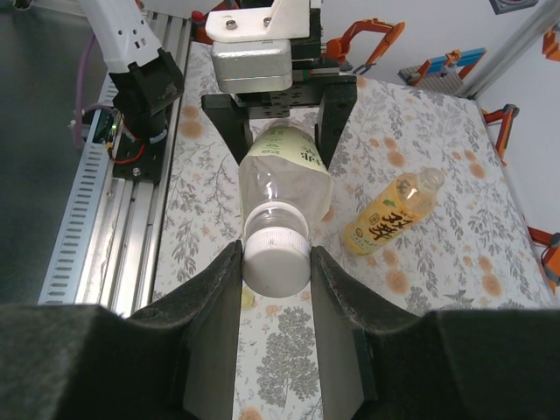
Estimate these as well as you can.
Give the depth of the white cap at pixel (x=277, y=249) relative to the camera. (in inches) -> 5.4 inches.
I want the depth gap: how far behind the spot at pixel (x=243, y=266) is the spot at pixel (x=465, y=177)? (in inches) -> 23.4 inches.
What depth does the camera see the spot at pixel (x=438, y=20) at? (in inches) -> 29.6 inches.
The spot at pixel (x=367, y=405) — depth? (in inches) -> 2.5 inches.
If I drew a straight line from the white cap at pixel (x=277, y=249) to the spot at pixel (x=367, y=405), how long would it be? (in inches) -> 3.1 inches.
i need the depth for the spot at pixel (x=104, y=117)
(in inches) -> 22.5 inches.
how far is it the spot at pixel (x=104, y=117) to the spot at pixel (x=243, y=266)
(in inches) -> 21.4 inches.
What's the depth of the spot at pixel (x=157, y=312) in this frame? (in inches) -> 3.0 inches.
